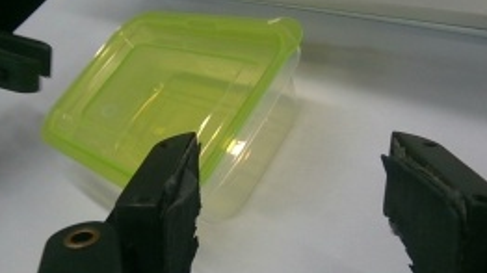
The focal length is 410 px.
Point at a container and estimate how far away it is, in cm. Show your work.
Location: (190, 71)
Opposite edges: (54, 104), (289, 121)
Span in pixels = √((289 − 54)² + (121 − 104)²) = 236 px
Real span ≈ 15.2 cm
Depth = focal length × real span / span in pixels = 410 × 15.2 / 236 = 26.4 cm
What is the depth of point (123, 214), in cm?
7.1
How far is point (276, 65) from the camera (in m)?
0.189
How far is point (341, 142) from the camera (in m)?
0.212
